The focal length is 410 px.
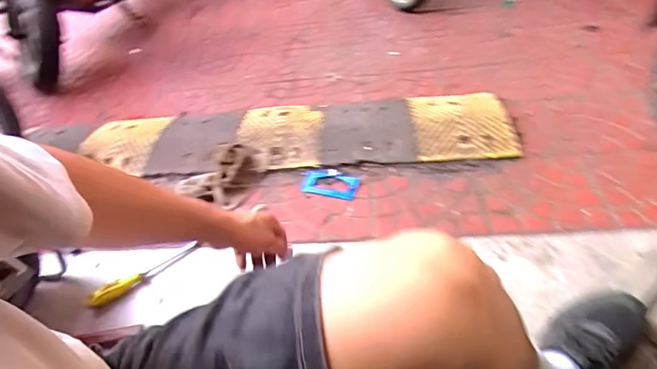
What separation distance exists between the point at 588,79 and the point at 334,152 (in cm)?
88.3

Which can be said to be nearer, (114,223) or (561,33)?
(114,223)

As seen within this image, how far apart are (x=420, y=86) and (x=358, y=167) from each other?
451mm

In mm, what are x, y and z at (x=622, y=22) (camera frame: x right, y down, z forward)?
(996, -549, 1396)

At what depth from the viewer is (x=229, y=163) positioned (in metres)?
1.049

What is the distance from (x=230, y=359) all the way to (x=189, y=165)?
3.000ft

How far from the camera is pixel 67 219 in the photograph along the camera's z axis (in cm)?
32.7

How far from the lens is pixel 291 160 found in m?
1.085

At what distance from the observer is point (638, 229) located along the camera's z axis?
0.825 m

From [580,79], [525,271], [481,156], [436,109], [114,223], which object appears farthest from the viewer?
[580,79]

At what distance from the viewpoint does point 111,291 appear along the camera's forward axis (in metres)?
0.839

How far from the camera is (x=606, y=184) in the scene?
0.912 metres

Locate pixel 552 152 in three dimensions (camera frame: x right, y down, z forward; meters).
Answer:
(0.550, -0.079, 1.011)

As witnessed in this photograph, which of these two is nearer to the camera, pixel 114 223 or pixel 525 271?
pixel 114 223

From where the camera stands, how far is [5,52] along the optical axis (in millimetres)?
1746

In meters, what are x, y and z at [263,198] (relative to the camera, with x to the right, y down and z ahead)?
(-0.160, 0.035, 1.025)

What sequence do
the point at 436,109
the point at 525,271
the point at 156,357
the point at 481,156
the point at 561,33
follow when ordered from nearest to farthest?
the point at 156,357 → the point at 525,271 → the point at 481,156 → the point at 436,109 → the point at 561,33

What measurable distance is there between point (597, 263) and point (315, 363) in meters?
0.732

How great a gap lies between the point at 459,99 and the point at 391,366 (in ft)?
3.441

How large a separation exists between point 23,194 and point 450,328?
307 mm

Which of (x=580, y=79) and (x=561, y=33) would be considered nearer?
(x=580, y=79)

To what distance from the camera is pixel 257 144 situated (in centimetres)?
115.5

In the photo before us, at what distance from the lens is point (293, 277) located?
323mm
